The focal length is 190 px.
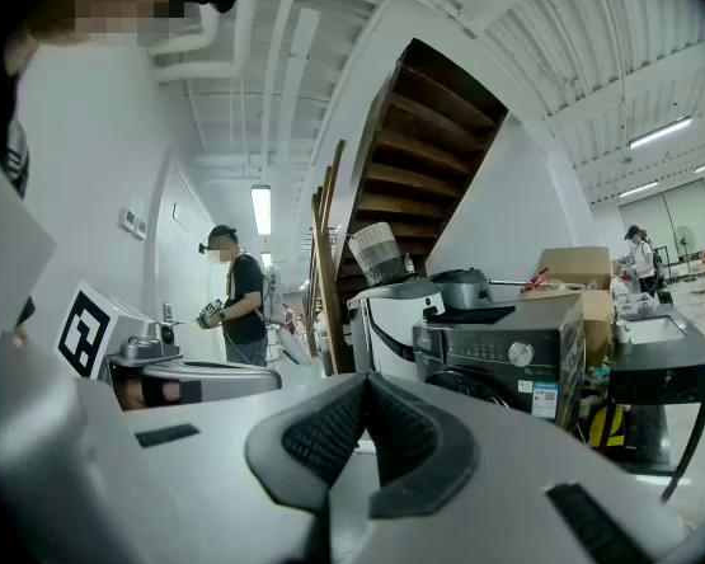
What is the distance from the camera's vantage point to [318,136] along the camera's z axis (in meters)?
1.400

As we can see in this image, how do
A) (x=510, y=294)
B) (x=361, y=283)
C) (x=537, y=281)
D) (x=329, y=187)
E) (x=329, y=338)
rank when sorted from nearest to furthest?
(x=537, y=281)
(x=510, y=294)
(x=329, y=187)
(x=329, y=338)
(x=361, y=283)

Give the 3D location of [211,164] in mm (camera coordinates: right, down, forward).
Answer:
(-1294, -1043, 1381)

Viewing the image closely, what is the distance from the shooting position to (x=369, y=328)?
130.0 cm

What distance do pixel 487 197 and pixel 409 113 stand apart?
115.1 centimetres

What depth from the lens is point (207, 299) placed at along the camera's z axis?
1701 mm

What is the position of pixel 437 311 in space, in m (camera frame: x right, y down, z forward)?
(0.577, 0.206, 1.216)

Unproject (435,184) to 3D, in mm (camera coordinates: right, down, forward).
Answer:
(802, -970, 1666)

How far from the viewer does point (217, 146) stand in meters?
1.229

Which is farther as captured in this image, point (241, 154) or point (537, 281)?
point (241, 154)

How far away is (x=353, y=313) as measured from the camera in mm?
1494

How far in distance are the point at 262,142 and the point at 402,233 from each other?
1.550m

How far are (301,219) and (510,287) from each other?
297.9 centimetres

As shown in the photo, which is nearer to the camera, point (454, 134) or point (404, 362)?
point (404, 362)

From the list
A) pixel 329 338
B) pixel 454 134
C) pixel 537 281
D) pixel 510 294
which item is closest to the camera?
pixel 537 281

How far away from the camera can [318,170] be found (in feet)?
6.060

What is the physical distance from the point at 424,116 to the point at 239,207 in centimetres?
252.8

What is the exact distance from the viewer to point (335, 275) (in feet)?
6.936

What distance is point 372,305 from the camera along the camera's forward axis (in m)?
1.263

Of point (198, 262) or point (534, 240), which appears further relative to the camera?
point (198, 262)

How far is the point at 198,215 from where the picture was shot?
156.7 centimetres

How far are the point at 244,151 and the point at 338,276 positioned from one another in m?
1.515

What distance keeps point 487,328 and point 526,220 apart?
1.596 metres
